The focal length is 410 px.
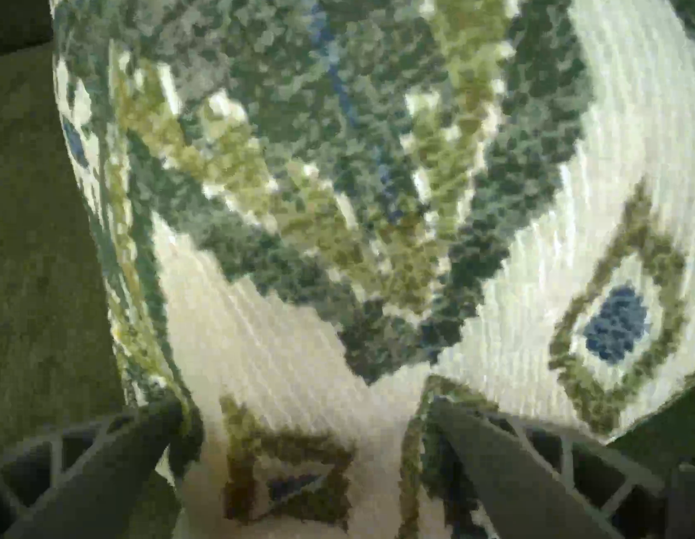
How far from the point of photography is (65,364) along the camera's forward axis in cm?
17.0

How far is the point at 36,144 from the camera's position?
0.266m

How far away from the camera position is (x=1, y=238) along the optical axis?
0.211 meters

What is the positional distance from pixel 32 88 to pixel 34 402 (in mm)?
329

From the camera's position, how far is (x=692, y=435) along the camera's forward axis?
0.599 feet

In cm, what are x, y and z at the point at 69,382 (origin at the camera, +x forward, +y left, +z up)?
(16.6, 12.9, -5.1)

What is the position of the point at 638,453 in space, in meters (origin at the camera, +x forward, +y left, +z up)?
(0.176, -0.142, -0.086)

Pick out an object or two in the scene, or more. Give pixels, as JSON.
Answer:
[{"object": "corner fabric", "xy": [301, 493]}]

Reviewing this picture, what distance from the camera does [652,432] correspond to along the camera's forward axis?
7.07 inches

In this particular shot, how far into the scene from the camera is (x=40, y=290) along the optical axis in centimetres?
19.0

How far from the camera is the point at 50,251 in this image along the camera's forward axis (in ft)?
0.670

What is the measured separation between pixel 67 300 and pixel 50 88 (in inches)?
10.32

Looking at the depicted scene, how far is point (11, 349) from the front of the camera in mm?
173
